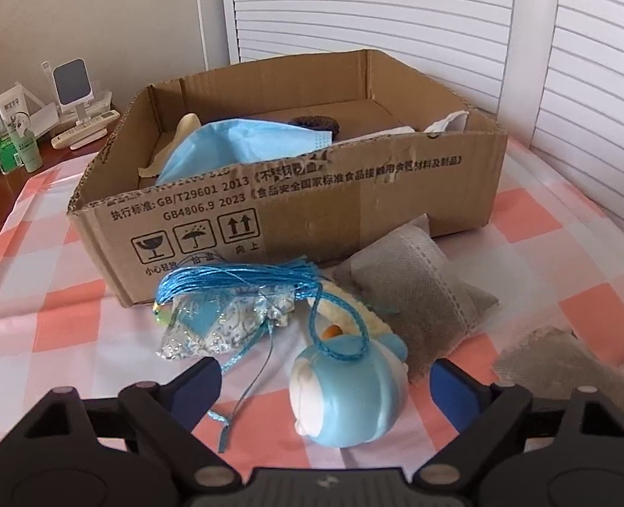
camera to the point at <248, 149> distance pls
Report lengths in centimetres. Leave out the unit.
24.8
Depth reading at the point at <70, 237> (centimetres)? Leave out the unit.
28.1
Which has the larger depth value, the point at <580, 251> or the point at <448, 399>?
point at <580, 251>
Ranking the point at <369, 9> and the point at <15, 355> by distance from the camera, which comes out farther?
point at <369, 9>
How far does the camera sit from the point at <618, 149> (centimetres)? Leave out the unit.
29.2
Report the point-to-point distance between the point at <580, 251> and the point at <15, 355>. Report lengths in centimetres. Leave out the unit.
39.9
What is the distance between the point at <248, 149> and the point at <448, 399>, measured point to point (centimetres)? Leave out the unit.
19.9
